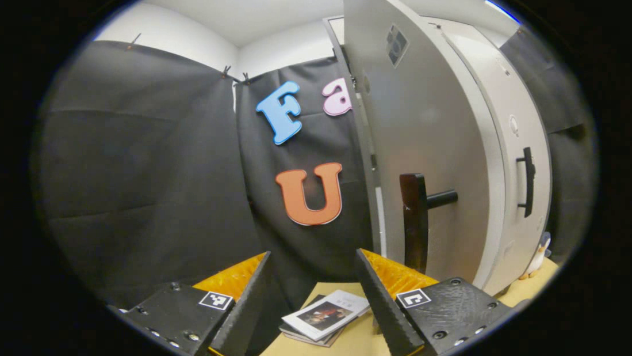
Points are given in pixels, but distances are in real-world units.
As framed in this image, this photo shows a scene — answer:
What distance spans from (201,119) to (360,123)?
729 mm

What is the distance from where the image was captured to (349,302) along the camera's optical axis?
53.3 cm

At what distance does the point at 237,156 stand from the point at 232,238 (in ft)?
1.498

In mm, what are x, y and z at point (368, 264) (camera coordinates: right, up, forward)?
(40, -74, 120)

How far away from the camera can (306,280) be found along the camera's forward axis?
92.8cm

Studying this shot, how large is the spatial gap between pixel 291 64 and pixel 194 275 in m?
1.313

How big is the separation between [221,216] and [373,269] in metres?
0.781

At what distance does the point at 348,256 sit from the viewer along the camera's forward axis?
0.875 metres

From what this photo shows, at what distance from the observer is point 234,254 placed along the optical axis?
74.0cm

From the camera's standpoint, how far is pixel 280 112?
91.4cm

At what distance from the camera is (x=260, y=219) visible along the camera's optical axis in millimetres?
953

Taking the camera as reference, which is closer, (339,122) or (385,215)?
(385,215)

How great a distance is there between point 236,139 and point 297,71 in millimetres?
559

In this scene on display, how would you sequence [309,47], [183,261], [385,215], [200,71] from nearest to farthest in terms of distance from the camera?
[385,215], [183,261], [200,71], [309,47]

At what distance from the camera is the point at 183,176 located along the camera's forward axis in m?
0.588

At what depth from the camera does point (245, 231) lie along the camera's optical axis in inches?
32.86

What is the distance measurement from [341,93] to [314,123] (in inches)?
9.00

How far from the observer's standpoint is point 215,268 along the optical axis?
62.7cm

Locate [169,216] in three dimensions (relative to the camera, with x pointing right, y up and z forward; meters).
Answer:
(-0.542, -0.171, 0.507)

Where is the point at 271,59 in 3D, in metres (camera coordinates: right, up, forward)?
(-0.399, 1.200, 1.286)

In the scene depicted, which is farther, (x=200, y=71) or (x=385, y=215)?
(x=200, y=71)

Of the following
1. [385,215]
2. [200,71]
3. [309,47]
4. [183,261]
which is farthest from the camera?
[309,47]

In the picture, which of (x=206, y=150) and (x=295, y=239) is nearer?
(x=206, y=150)
